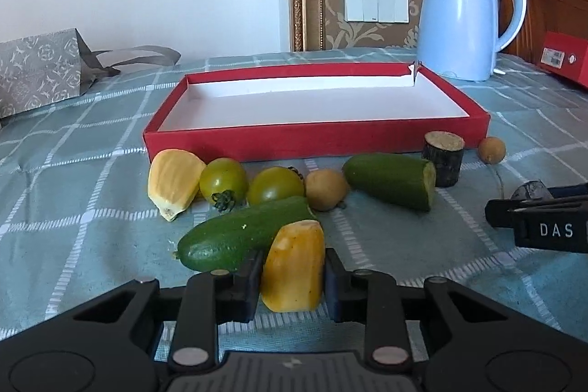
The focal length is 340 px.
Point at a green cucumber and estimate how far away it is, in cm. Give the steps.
Position in the image: (220, 242)
Endpoints: (183, 264), (307, 201)
Apparent size = √((307 - 183)² + (264 - 201)²) = 139 px
Actual size ≈ 7.4 cm
Distance = focal length × actual size / apparent size = 340 × 7.4 / 139 = 18.1 cm
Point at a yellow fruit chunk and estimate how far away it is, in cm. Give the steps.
Position in the image: (291, 285)
Endpoints: (289, 311), (296, 221)
Apparent size = √((296 - 289)² + (311 - 221)²) = 90 px
Actual size ≈ 3.6 cm
Distance = focal length × actual size / apparent size = 340 × 3.6 / 90 = 13.6 cm
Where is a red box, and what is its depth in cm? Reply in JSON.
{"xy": [318, 109], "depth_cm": 38.2}
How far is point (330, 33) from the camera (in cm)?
74.7
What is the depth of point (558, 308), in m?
0.141
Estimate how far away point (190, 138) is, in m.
0.265
